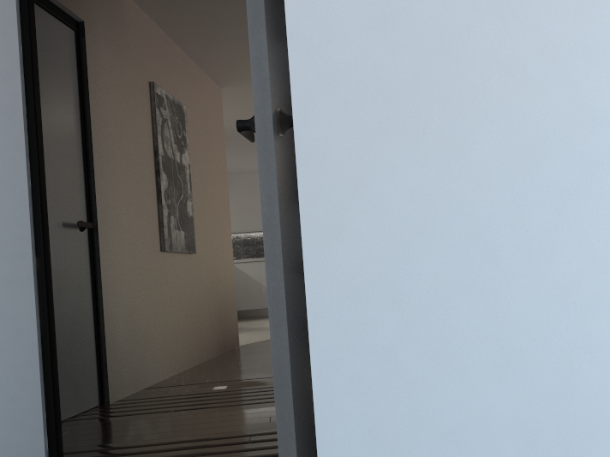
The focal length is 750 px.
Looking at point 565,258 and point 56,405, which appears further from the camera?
point 56,405

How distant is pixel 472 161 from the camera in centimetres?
104

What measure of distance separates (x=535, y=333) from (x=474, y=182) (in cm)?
23

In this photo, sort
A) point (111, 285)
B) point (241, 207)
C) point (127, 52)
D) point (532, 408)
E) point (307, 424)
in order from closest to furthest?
point (532, 408) → point (307, 424) → point (111, 285) → point (127, 52) → point (241, 207)

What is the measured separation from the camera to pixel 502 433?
3.32 ft

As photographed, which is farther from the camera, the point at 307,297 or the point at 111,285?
the point at 111,285

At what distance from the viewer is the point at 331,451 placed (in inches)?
41.0

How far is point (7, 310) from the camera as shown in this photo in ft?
8.24

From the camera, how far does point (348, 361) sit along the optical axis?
1.05 metres

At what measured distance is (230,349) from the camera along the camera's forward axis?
272 inches

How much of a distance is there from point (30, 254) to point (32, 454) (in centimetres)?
64

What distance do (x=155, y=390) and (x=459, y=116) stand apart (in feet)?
12.6

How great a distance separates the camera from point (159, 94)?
541cm

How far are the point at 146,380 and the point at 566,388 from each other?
4.02m

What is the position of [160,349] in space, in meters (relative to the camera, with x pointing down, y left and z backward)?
(0.80, 0.94, -5.04)

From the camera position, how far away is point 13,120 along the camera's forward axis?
2554mm

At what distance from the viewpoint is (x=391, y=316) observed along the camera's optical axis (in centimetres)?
104

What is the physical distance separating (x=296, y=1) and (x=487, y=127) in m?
0.32

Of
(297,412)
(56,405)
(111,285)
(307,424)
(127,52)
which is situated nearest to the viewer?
(297,412)

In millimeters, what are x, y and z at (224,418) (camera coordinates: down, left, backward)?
(855, 363, -3409)

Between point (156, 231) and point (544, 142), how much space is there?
14.3ft

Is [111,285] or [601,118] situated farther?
[111,285]

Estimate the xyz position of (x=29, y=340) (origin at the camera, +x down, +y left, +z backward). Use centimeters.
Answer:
(36, 88, -251)
